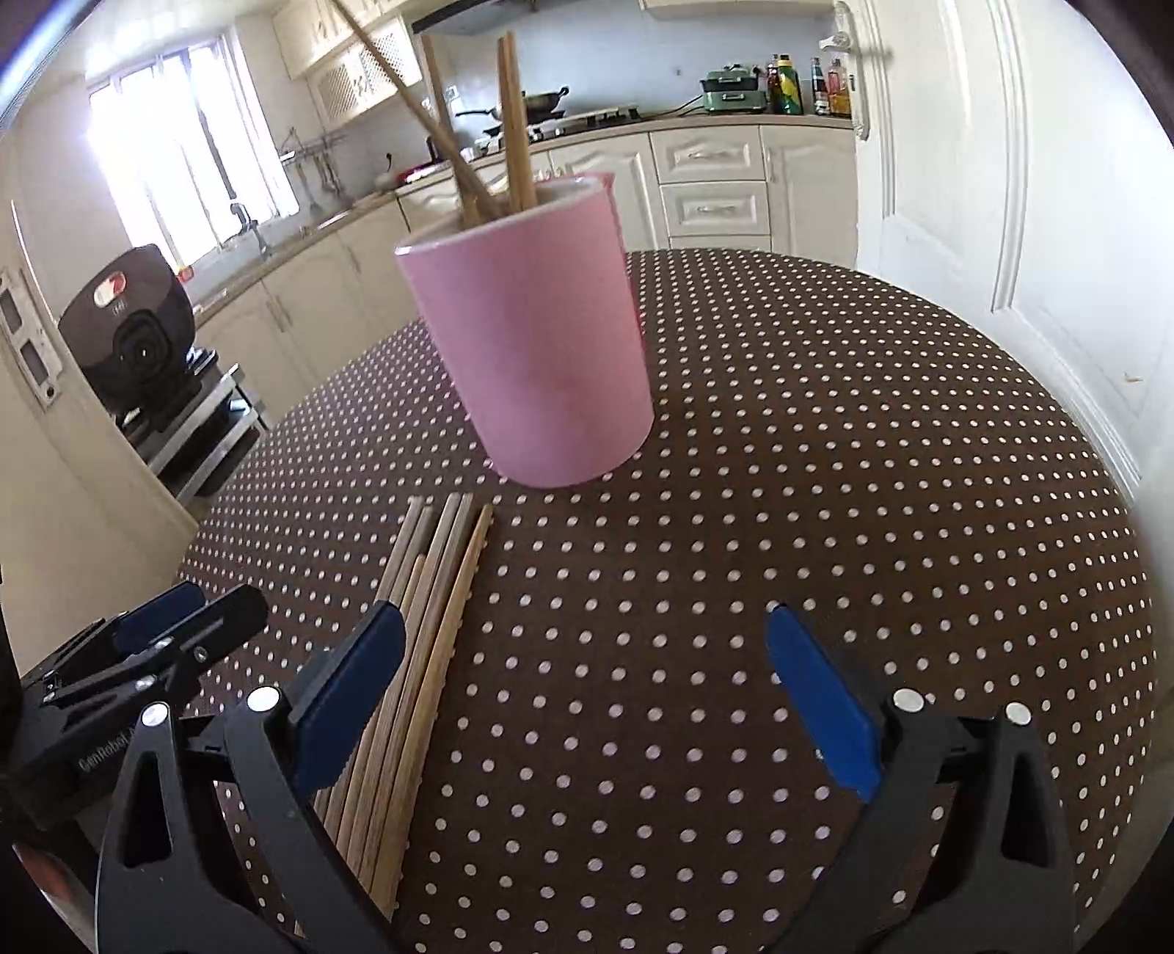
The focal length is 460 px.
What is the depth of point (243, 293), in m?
1.094
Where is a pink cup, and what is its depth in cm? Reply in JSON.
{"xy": [523, 299], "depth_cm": 13.1}
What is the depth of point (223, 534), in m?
0.229
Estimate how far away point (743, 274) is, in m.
0.300
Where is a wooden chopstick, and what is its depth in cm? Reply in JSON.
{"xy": [442, 137], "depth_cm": 14.8}
